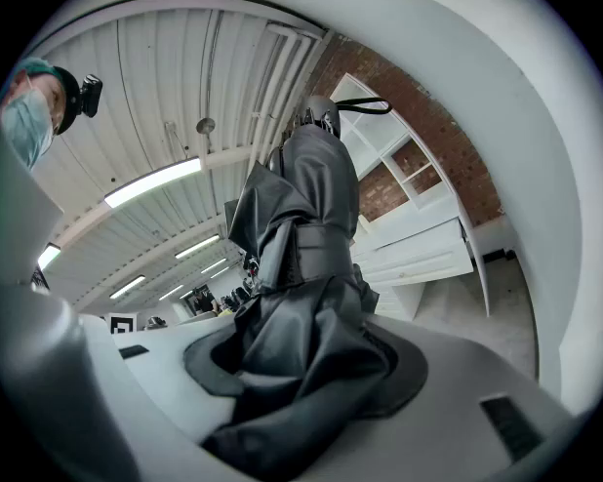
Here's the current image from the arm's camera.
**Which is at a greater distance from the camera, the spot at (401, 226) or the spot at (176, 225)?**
the spot at (176, 225)

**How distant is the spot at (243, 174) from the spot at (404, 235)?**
3.00 m

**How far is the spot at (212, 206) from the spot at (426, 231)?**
3.66 m

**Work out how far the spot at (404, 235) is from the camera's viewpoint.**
0.78 m

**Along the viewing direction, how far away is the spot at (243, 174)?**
2.76 m

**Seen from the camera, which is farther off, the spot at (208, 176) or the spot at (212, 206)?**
the spot at (212, 206)

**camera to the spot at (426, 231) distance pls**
0.65 m

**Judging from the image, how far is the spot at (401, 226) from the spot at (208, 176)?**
2.62 m

